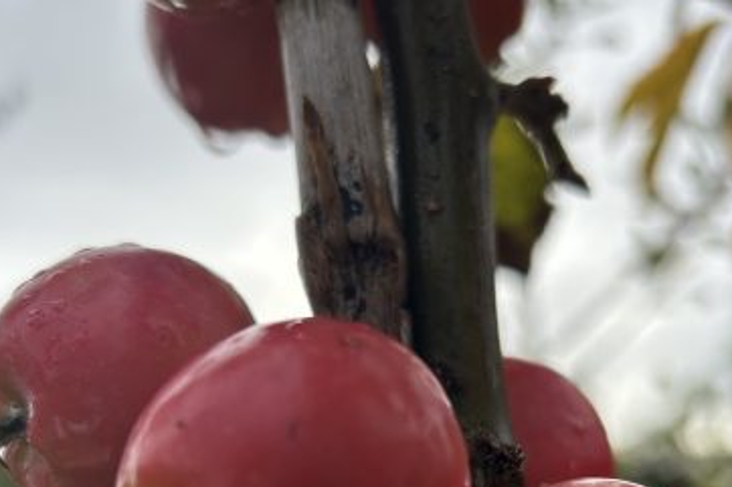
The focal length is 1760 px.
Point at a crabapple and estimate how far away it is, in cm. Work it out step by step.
Location: (94, 366)
Endpoints: (13, 477), (174, 253)
Size in pixels = √((174 − 13)² + (477 − 253)²) = 276 px
True size ≈ 3.4 cm
Depth = focal length × true size / size in pixels = 1760 × 3.4 / 276 = 21.7 cm
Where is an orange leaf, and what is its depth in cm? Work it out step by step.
Location: (664, 91)
Endpoints: (648, 186), (706, 23)
Size in pixels = √((706 − 648)² + (186 − 23)²) = 173 px
True size ≈ 4.4 cm
Depth = focal length × true size / size in pixels = 1760 × 4.4 / 173 = 44.8 cm
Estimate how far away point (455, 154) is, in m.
0.229
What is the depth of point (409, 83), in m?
0.233
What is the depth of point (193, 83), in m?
0.270
